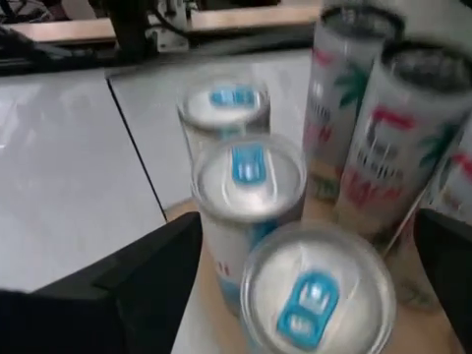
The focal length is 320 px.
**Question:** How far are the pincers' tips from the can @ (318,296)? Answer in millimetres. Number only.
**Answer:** 23

